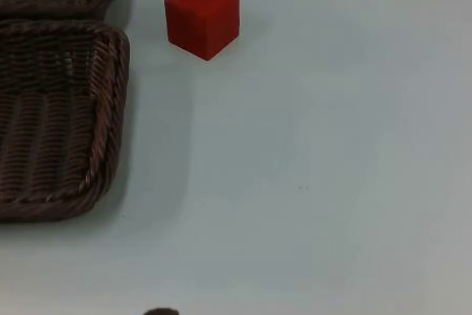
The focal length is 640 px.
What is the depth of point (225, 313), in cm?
42.6
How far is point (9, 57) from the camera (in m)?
0.537
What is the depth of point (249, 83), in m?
0.573
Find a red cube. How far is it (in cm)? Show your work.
Position in the image: (202, 10)
Opposite edges: (164, 1), (238, 32)
Apparent size = √((238 - 164)² + (32 - 1)²) = 80 px
True size ≈ 7.6 cm
Depth = focal length · true size / apparent size = 640 · 7.6 / 80 = 60.8 cm
